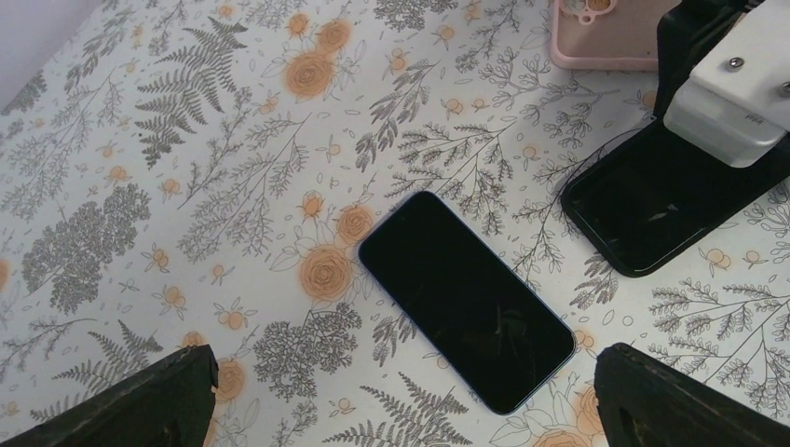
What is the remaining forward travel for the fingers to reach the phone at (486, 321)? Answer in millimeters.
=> 138 millimeters
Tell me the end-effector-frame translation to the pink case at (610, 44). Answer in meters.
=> 0.154 meters right; 0.066 meters up; 0.256 meters forward
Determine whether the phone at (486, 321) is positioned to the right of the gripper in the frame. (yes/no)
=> Yes
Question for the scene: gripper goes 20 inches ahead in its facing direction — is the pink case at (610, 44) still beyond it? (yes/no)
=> No
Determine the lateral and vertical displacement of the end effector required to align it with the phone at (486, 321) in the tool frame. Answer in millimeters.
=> 54 millimeters right; 96 millimeters down
